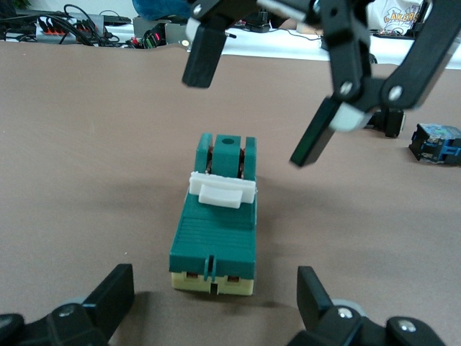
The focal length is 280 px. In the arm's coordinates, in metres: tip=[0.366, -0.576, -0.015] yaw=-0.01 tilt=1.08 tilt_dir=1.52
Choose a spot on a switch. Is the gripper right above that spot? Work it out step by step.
Switch: pixel (216, 230)
Spot straight below the gripper: (215, 281)
Offset right in the picture ≈ -0.001 m
Offset up in the picture ≈ 0.006 m
Picture right, in the arm's axes = (cos(yaw), sin(yaw)) = (cos(-0.01), sin(-0.01)) = (1.000, -0.010)
Picture up, in the arm's axes = (-sin(yaw), cos(yaw)) = (0.010, 1.000)
Move = offset right * picture right + offset up * picture up = -0.001 * (1.000, -0.010) + 0.006 * (0.010, 1.000) = (-0.001, 0.006) m
New position = tip + move = (0.366, -0.576) + (-0.001, 0.006) = (0.365, -0.570) m
Length of the move = sqrt((-0.001)^2 + 0.006^2) = 0.006 m
Lined up (within 0.02 m)? 0.006 < 0.02, so yes
